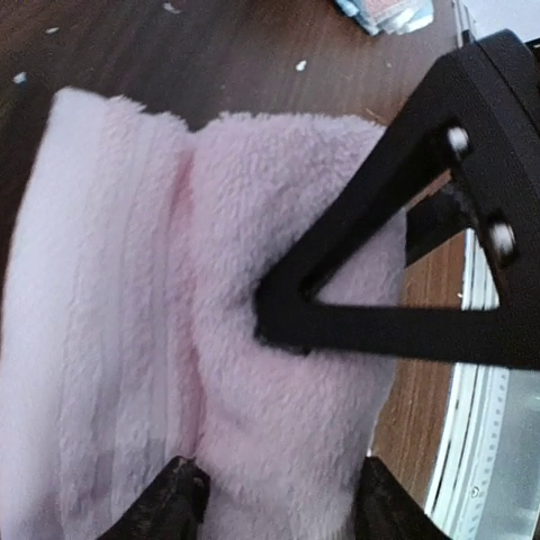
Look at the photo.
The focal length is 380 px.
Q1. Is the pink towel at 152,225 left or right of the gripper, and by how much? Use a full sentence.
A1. To be in line with the pink towel at 152,225, the fingertips should slide 0.03 m to the left.

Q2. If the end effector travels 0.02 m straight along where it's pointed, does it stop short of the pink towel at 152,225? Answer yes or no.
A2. Yes.

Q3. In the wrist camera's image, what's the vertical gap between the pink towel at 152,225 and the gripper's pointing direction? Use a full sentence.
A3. Relative to where the jaws point in the wrist view, the pink towel at 152,225 is 0.06 m up.

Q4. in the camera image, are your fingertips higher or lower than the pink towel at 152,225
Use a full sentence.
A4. The fingertips are lower in the camera image.

